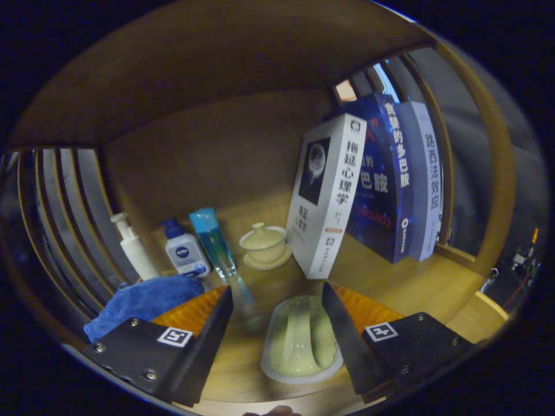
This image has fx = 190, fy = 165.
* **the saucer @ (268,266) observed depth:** 287 millimeters
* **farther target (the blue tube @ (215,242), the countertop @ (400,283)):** The blue tube
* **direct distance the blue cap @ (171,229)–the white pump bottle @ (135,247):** 82 millimeters
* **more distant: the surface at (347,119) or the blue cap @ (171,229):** The blue cap @ (171,229)
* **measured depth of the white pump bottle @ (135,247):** 253 millimeters
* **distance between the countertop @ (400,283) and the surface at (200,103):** 466 millimeters
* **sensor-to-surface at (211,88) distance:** 241 millimeters
